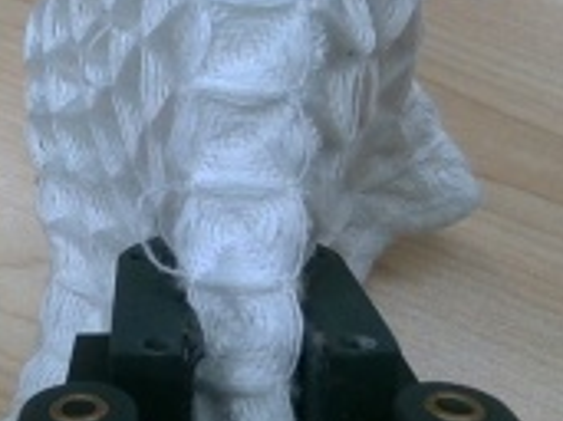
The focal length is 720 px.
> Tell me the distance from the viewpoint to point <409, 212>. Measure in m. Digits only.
0.121
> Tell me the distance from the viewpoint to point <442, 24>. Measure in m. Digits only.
0.171
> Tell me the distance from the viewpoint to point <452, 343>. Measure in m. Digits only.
0.141
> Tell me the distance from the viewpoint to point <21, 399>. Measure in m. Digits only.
0.123
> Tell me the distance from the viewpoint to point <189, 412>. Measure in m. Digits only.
0.078
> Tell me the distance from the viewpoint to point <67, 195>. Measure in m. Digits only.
0.118
